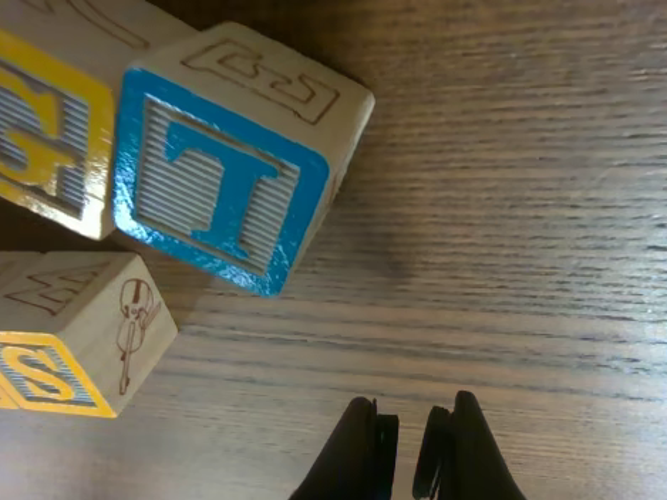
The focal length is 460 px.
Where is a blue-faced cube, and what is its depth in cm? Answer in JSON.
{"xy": [242, 120], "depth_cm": 6.1}
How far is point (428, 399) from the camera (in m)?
0.135
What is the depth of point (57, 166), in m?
0.071
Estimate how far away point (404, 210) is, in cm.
9.9
